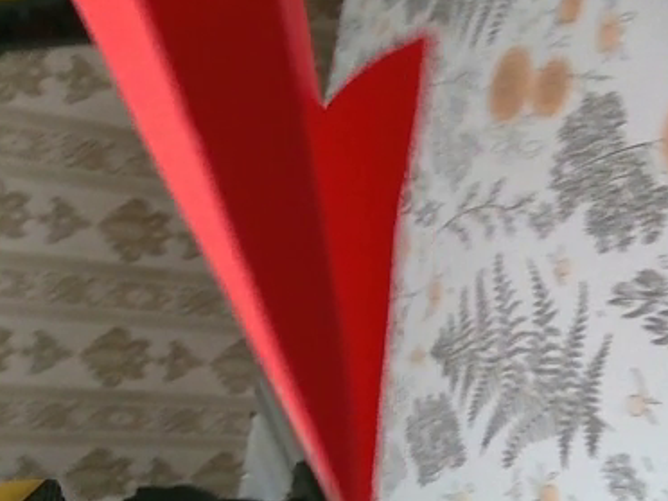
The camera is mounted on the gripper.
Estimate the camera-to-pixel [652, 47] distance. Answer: 10.5 in
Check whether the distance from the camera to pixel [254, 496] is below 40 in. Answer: yes
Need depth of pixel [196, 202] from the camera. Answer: 5.2 in
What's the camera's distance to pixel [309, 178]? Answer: 5.1 in
